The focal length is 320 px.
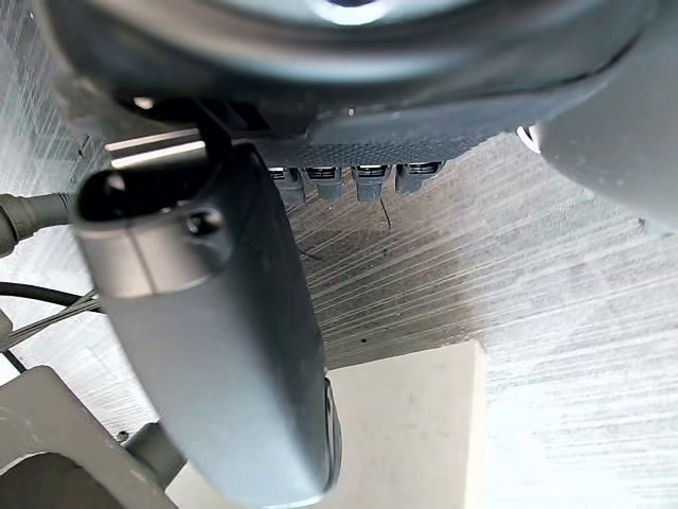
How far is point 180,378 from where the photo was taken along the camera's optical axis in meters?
0.06

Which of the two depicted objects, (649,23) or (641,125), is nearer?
(649,23)

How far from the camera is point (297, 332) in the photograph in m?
0.07

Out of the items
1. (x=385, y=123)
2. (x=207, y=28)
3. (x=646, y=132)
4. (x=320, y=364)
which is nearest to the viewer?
(x=207, y=28)

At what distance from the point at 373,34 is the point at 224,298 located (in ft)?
0.16

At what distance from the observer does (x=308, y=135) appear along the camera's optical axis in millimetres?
75

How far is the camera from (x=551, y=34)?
51 millimetres

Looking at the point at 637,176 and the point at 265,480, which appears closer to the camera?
the point at 265,480

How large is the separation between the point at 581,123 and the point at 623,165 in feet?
0.15

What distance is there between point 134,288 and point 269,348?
27 mm

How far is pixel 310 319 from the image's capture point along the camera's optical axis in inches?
3.28

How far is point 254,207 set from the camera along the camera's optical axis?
62 millimetres

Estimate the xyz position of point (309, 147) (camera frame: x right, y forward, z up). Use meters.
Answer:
(-0.010, 0.082, 0.029)

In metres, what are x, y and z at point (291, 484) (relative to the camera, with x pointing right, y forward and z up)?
(-0.014, 0.079, -0.056)

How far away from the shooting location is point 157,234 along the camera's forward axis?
0.160 ft

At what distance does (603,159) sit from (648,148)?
15mm

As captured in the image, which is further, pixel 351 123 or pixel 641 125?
pixel 641 125

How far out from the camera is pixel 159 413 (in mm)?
66

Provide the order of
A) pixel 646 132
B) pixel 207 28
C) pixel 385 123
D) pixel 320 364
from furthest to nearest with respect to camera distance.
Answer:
1. pixel 646 132
2. pixel 320 364
3. pixel 385 123
4. pixel 207 28

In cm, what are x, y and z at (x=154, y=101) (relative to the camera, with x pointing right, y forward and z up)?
(-3.3, 5.5, 2.7)

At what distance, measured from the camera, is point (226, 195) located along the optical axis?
0.06 m

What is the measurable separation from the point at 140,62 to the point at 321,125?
0.110 ft
